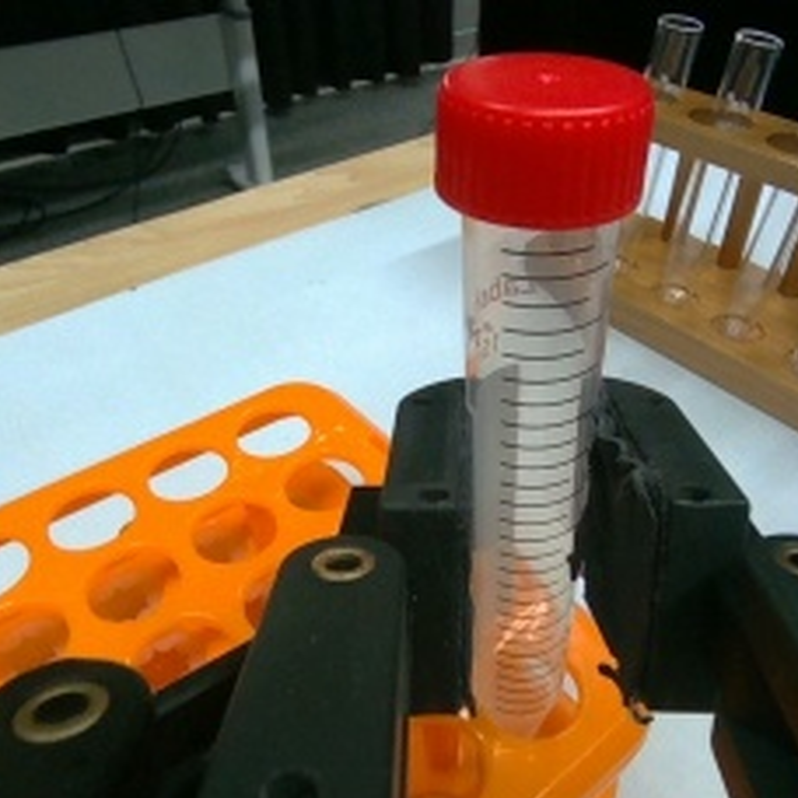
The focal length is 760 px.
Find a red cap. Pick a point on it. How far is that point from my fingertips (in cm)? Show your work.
Where the fingertips would meet: at (523, 472), depth ≈ 11.4 cm
Red cap: at (544, 113), depth ≈ 5.8 cm
Forward = object depth - fingertip depth = 5.8 - 11.4 = -5.6 cm
Right of the fingertips ≈ -0.3 cm
Down from the fingertips ≈ -3.1 cm
Straight-line distance = √(forward² + right² + down²) = √((-5.6)² + (-0.3)² + (-3.1)²) = 6.4 cm
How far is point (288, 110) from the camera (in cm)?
220.6
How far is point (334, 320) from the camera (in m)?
0.310
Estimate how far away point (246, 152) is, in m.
1.716
